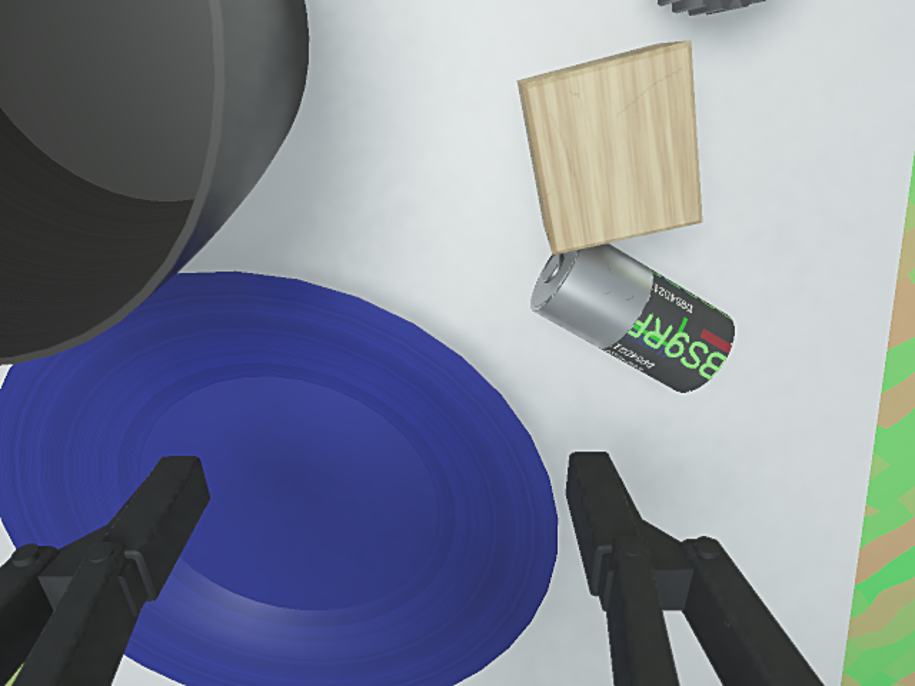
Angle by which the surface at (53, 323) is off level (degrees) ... 85°
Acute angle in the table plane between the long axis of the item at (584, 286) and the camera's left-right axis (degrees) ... 29°
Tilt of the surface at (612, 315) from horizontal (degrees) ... 0°
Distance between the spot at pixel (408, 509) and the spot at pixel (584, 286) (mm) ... 110 mm
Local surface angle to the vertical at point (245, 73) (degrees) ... 3°
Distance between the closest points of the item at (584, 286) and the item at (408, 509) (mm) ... 23 mm
